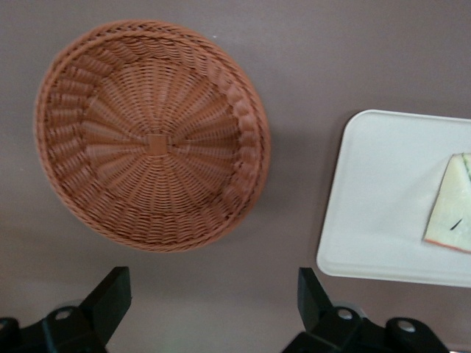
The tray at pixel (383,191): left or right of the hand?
Right
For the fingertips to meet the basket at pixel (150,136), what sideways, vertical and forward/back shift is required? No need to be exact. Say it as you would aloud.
Left eleven centimetres, up seven centimetres and forward twenty-four centimetres
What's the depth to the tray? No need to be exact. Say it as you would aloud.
Forty-two centimetres
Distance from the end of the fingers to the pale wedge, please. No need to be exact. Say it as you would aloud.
Forty-two centimetres
